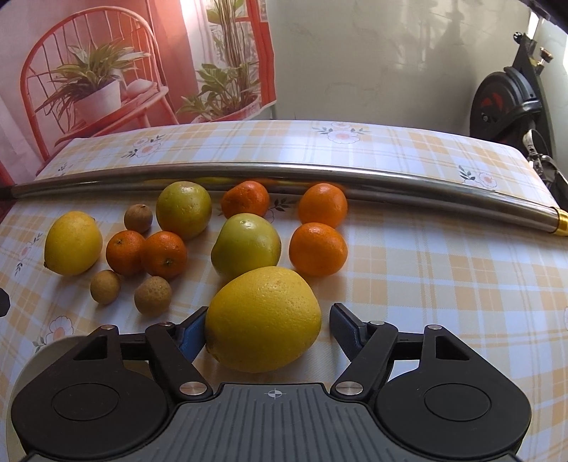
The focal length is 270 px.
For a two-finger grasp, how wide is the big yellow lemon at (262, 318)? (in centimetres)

6.2 cm

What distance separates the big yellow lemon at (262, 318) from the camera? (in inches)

4.7 in

